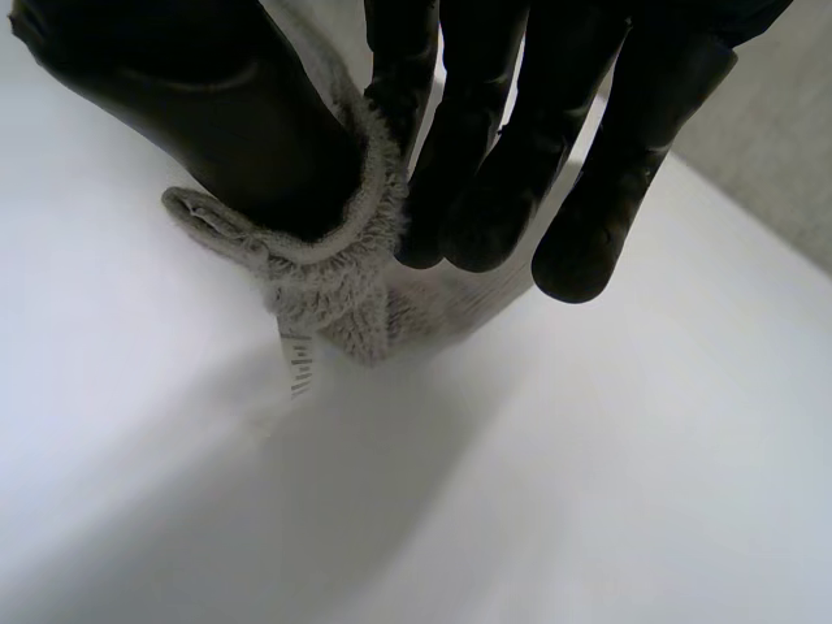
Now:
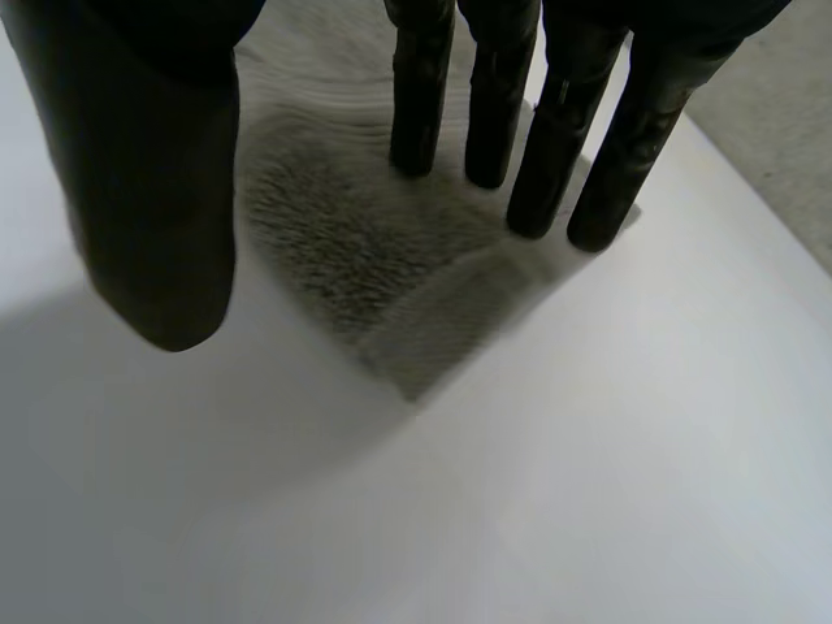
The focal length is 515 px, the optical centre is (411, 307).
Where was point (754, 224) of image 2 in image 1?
[797, 281]
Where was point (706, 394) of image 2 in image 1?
[778, 451]
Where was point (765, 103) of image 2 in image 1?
[787, 172]
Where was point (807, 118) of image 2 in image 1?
[830, 182]
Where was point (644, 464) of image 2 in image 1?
[731, 522]
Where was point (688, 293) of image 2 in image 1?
[745, 359]
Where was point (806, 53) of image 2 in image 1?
[817, 129]
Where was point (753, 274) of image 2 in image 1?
[804, 331]
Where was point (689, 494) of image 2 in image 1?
[779, 546]
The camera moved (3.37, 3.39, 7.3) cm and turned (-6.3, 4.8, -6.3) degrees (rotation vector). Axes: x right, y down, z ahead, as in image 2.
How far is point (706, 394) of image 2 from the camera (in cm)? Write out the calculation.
Same point in image 1: (778, 451)
Lens distortion: small
Corrected for the turn = (778, 451) rotated by (6.3, -4.8, 6.3) degrees = (695, 420)
Parallax in y = 420 - 394 = 26 px
Pixels from centre = 420 - 307 = 113 px
Depth = (focal length · move down - pixels from centre · move ahead) / parallax = (515 · 3.39 - 113 · 7.3) / 26 = (1745.85 - 824.9) / 26 = 920.95 / 26 = 35.4 cm
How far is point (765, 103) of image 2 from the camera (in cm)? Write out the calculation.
Same point in image 1: (787, 172)
Lens distortion: small
Corrected for the turn = (787, 172) rotated by (6.3, -4.8, 6.3) degrees = (749, 159)
Parallax in y = 159 - 103 = 56 px
Pixels from centre = 159 - 307 = -148 px
Depth = (focal length · move down - pixels from centre · move ahead) / parallax = (515 · 3.39 - (-148) · 7.3) / 56 = (1745.85 - (-1080.4)) / 56 = 2826.25 / 56 = 50.5 cm
